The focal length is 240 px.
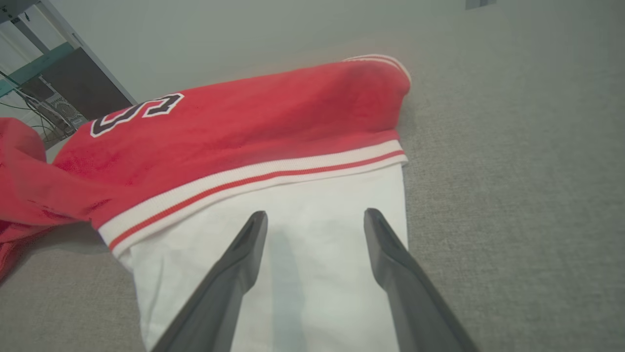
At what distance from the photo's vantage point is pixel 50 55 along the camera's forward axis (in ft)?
3.59

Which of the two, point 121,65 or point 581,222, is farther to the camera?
point 121,65

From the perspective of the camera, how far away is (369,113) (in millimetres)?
136

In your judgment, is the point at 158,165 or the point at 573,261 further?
the point at 158,165

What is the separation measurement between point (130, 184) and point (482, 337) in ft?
0.55

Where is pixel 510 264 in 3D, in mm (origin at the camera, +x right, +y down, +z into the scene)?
(79, 27, 94)

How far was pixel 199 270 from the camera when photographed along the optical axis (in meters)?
0.10

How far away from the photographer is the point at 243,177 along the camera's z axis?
0.12 meters

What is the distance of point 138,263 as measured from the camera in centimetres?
10.4

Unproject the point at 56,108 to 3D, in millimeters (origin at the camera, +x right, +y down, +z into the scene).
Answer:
(-1230, -429, 1124)

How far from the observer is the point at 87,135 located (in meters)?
0.16

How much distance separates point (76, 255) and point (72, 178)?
3.41 inches

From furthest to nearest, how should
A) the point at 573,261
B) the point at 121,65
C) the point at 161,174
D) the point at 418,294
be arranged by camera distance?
1. the point at 121,65
2. the point at 161,174
3. the point at 573,261
4. the point at 418,294

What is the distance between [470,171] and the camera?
0.406ft

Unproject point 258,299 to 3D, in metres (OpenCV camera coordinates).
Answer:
(-0.024, 0.047, 0.110)

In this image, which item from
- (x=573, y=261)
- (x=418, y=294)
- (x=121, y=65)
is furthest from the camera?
(x=121, y=65)

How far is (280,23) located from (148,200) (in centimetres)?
59.1

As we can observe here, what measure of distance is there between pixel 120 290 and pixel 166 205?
0.270ft

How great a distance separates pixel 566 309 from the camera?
0.264ft

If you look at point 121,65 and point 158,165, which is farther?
point 121,65

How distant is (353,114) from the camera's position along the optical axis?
0.445ft

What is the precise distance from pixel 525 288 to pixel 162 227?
149 mm

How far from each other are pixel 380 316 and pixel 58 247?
0.26 m
